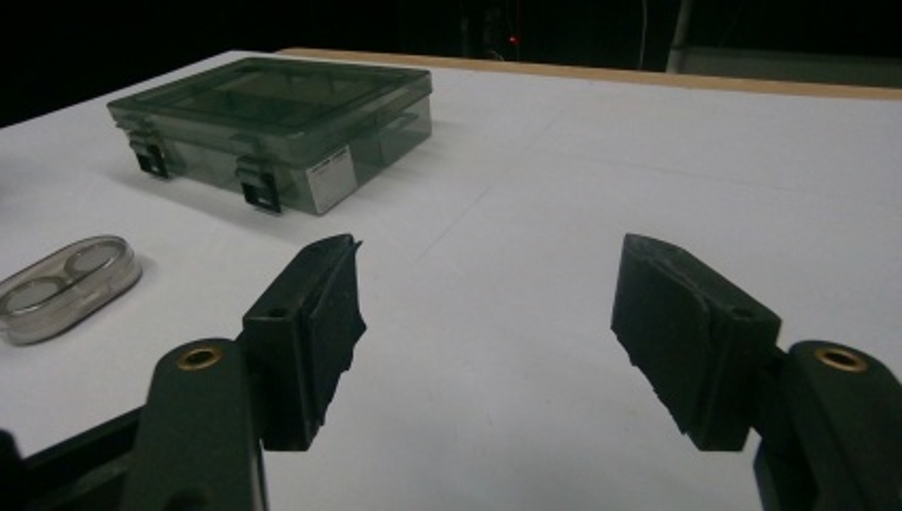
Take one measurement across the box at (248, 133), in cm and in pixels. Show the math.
Physical size ≈ 20.3 cm
Endpoints: (118, 123), (415, 146)
Size in the image = sqrt((415 - 118)^2 + (146 - 123)^2) = 298 px
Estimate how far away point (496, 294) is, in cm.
20.7
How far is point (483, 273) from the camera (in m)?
0.22
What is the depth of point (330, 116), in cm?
26.3
